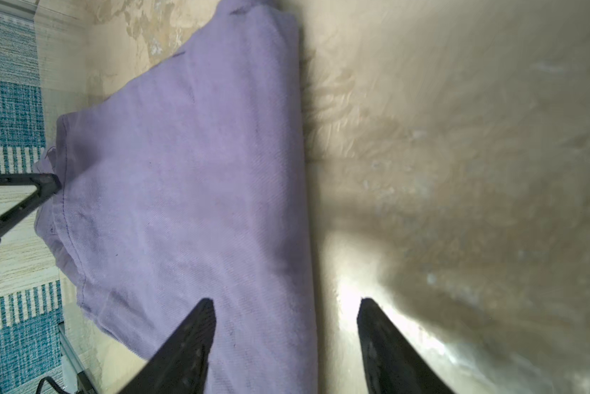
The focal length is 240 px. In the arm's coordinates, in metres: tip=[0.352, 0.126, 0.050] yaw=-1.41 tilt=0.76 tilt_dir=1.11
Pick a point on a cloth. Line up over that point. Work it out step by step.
Cloth: at (173, 222)
Spot straight below the gripper: (330, 281)
Error right in the picture ≈ -0.112 m
Error up in the picture ≈ 0.017 m
Picture right, in the arm's axes = (cos(yaw), sin(yaw)) = (cos(-1.41), sin(-1.41)) = (0.160, -0.987)
Picture up, in the arm's axes = (-sin(yaw), cos(yaw)) = (0.987, 0.160)
Move = error right × picture right + error up × picture up = -0.112 × (0.160, -0.987) + 0.017 × (0.987, 0.160) = (-0.001, 0.113) m
Target = tip + move = (0.352, 0.126) + (-0.001, 0.113) = (0.351, 0.239) m
Distance to move = √((-0.001)² + 0.113²) = 0.113 m
Already lined up (within 0.02 m)? 0.113 ≥ 0.02, so no
